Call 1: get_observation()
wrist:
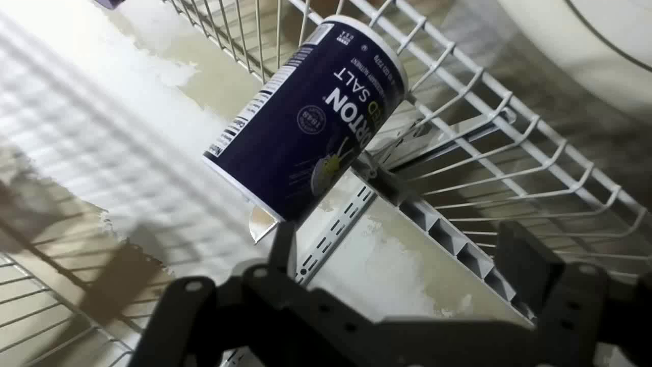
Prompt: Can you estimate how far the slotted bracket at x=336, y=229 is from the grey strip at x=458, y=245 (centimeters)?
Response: 16.9 cm

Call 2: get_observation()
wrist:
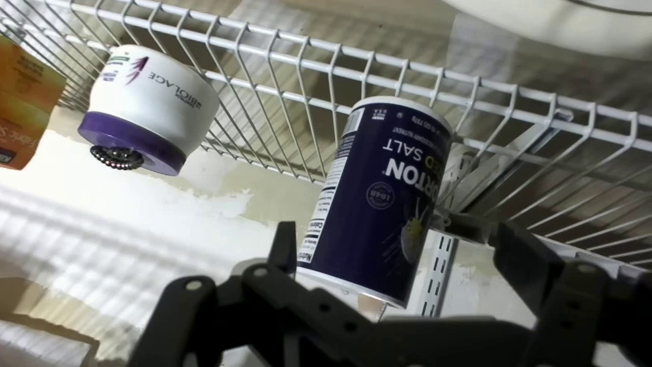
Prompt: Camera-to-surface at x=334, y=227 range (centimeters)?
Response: 24.6 cm

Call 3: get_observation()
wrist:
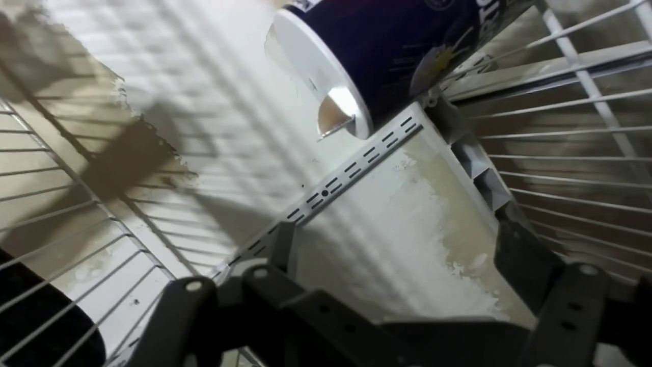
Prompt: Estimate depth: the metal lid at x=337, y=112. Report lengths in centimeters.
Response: 20.6 cm

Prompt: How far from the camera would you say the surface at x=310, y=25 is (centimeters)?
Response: 17.1 cm

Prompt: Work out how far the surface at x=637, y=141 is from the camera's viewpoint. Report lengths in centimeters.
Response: 24.4 cm

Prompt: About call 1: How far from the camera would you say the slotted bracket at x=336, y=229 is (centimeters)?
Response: 54.6 cm

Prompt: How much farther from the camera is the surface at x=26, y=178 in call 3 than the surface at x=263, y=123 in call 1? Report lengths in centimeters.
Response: 20.6 cm

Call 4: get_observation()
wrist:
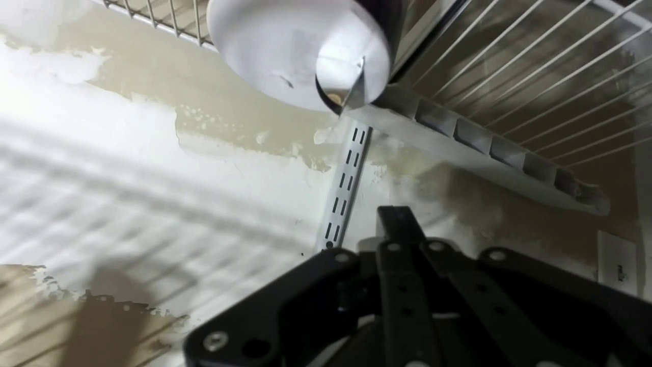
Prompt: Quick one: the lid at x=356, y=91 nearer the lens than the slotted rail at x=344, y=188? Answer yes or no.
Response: yes

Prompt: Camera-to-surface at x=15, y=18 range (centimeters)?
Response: 40.4 cm

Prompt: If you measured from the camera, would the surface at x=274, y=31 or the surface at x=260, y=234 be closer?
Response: the surface at x=274, y=31

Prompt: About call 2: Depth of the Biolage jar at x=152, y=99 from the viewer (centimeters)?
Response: 30.6 cm

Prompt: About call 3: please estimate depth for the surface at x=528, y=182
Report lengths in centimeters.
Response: 38.2 cm

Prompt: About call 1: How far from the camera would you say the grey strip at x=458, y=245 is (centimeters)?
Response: 48.1 cm

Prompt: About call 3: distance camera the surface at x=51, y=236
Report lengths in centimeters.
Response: 45.8 cm

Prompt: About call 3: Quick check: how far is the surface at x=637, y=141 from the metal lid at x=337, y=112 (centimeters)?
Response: 20.0 cm

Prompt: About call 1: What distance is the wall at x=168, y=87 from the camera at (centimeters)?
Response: 53.7 cm

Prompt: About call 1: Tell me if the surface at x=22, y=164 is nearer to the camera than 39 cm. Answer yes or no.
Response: no

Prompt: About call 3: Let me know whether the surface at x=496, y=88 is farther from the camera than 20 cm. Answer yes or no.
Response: yes

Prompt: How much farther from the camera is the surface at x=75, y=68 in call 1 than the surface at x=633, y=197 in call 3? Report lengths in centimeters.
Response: 24.6 cm

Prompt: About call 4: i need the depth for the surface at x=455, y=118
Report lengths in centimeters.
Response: 41.1 cm

